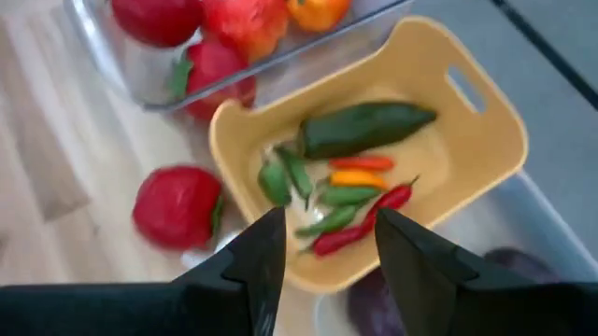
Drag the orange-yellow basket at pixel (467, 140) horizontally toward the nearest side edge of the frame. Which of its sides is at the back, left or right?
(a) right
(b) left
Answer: b
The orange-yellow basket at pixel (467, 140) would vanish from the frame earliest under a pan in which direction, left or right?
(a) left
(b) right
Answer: a
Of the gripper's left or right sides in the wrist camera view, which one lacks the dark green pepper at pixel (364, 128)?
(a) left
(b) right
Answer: a
